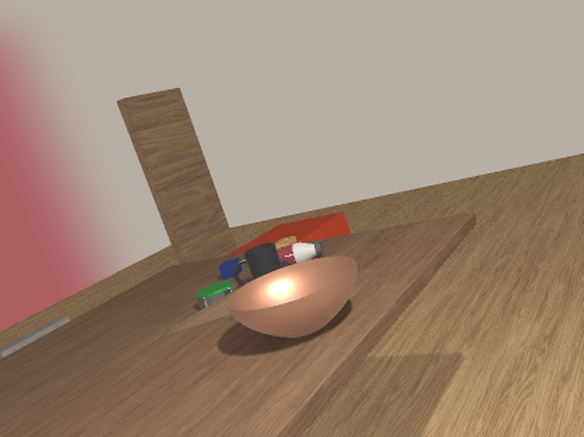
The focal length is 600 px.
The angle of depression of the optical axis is 9 degrees.
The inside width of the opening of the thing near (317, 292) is 218mm.
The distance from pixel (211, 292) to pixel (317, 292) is 453mm.
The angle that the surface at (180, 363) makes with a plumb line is 90 degrees.
